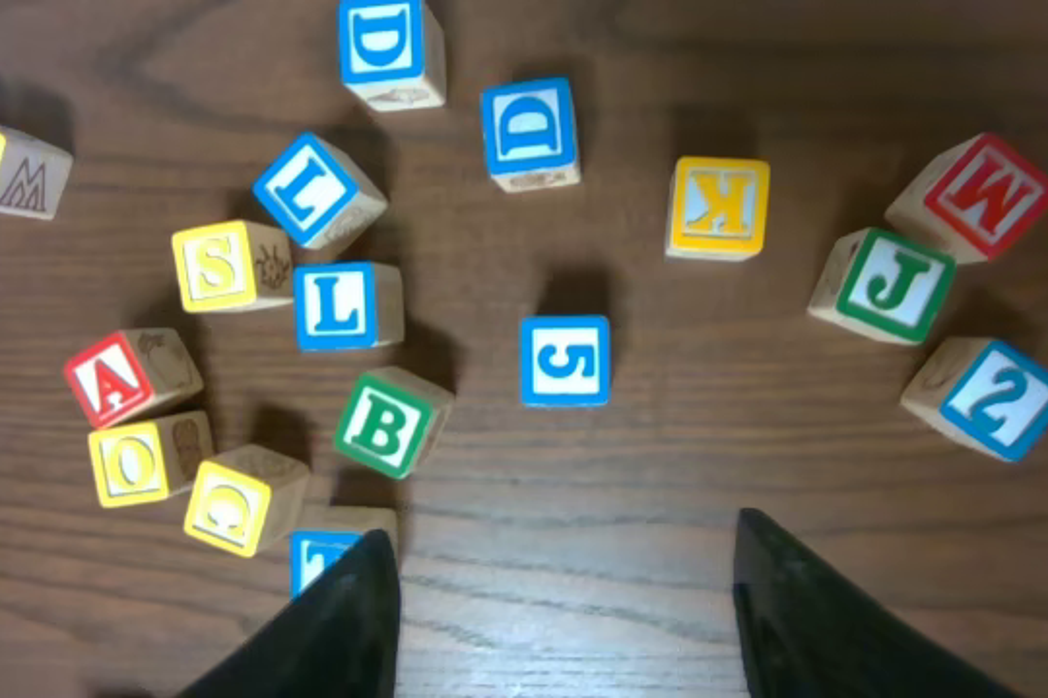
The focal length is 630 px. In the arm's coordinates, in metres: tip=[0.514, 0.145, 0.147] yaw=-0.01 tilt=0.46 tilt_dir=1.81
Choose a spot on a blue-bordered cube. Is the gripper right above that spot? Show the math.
Blue-bordered cube: at (563, 342)
Spot straight below the gripper: (594, 441)
Error right in the picture ≈ -0.009 m
Error up in the picture ≈ 0.038 m
Picture right, in the arm's axes = (cos(yaw), sin(yaw)) = (cos(-0.01), sin(-0.01)) = (1.000, -0.010)
Picture up, in the arm's axes = (-sin(yaw), cos(yaw)) = (0.010, 1.000)
Move = error right × picture right + error up × picture up = -0.009 × (1.000, -0.010) + 0.038 × (0.010, 1.000) = (-0.009, 0.038) m
New position = tip + move = (0.514, 0.145) + (-0.009, 0.038) = (0.505, 0.183) m
Length of the move = √((-0.009)² + 0.038²) = 0.039 m
Lined up (within 0.02 m)? 0.039 ≥ 0.02, so no
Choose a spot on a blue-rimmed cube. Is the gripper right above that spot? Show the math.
Blue-rimmed cube: at (528, 107)
Spot straight below the gripper: (594, 441)
Error right in the picture ≈ -0.022 m
Error up in the picture ≈ 0.117 m
Picture right, in the arm's axes = (cos(yaw), sin(yaw)) = (cos(-0.01), sin(-0.01)) = (1.000, -0.010)
Picture up, in the arm's axes = (-sin(yaw), cos(yaw)) = (0.010, 1.000)
Move = error right × picture right + error up × picture up = -0.022 × (1.000, -0.010) + 0.117 × (0.010, 1.000) = (-0.021, 0.117) m
New position = tip + move = (0.514, 0.145) + (-0.021, 0.117) = (0.493, 0.262) m
Length of the move = √((-0.021)² + 0.117²) = 0.119 m
Lined up (within 0.02 m)? 0.119 ≥ 0.02, so no
